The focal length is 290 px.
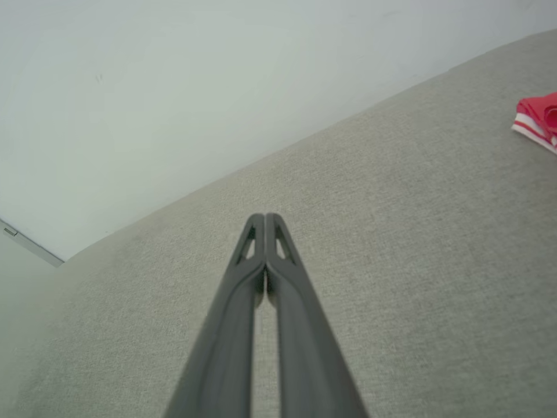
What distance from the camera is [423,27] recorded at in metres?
0.51

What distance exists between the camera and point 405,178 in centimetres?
27.0

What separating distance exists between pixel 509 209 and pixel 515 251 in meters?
0.04

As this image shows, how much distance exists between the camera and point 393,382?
0.554 feet

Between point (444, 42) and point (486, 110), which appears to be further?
point (444, 42)

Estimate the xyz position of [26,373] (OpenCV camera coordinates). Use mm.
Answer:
(-346, 226, 356)

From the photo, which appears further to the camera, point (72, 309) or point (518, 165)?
point (72, 309)

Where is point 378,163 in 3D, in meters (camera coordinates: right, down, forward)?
(0.104, -0.048, 0.305)

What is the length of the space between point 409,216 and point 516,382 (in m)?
0.12

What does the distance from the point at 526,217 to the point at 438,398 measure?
0.13m

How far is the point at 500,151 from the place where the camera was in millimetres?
242

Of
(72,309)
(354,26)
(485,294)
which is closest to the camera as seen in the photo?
(485,294)

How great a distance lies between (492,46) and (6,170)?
3.920 feet

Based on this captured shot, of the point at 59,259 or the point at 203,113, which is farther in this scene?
the point at 59,259

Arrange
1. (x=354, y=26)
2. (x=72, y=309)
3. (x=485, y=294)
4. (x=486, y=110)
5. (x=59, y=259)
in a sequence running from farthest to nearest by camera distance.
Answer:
(x=59, y=259) → (x=354, y=26) → (x=72, y=309) → (x=486, y=110) → (x=485, y=294)

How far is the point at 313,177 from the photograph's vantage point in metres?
0.35

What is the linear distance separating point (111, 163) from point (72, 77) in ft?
0.70

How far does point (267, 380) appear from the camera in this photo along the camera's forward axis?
20.1 cm

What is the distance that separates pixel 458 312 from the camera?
177 mm

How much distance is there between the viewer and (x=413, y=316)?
0.19 m

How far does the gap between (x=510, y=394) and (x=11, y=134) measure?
99.6 cm

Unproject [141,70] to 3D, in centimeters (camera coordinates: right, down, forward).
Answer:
(-28.4, -28.7, 56.4)

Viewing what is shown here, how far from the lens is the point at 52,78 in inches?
22.76
